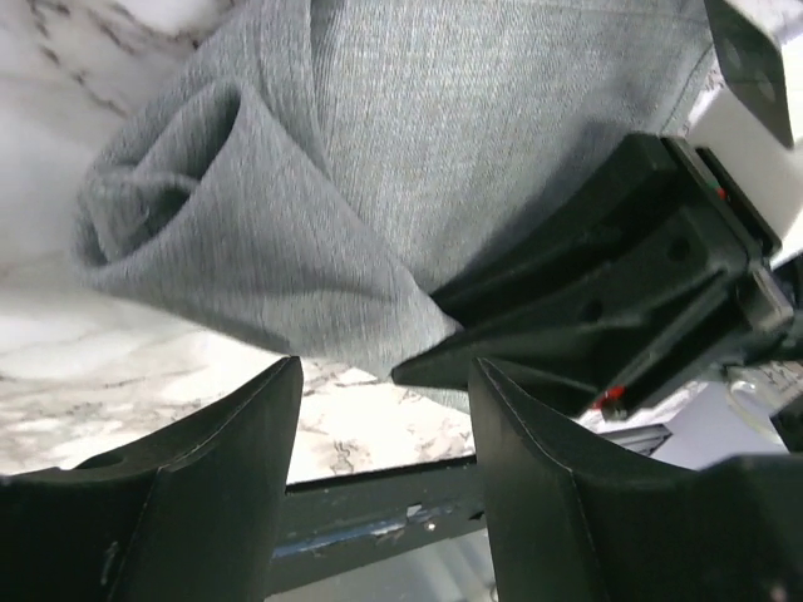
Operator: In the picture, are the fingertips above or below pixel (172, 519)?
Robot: Above.
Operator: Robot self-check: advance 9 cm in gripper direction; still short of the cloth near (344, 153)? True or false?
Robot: False.
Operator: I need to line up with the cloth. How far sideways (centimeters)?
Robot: 1.2 to the left
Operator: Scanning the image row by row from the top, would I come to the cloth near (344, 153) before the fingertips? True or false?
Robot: True.
